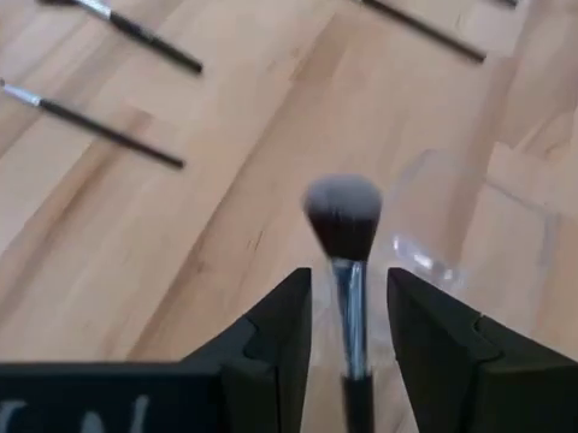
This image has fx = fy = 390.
Explaining to a person looking back at the camera: is the thin dark brush handle at (49,106) on their left or right relative to the fat-headed makeup brush at (142,35)?
Answer:
right
If something were placed exactly halfway between the fat-headed makeup brush at (142,35) and the thin dark brush handle at (49,106), would it appear to the right of the fat-headed makeup brush at (142,35)?
Answer:
no
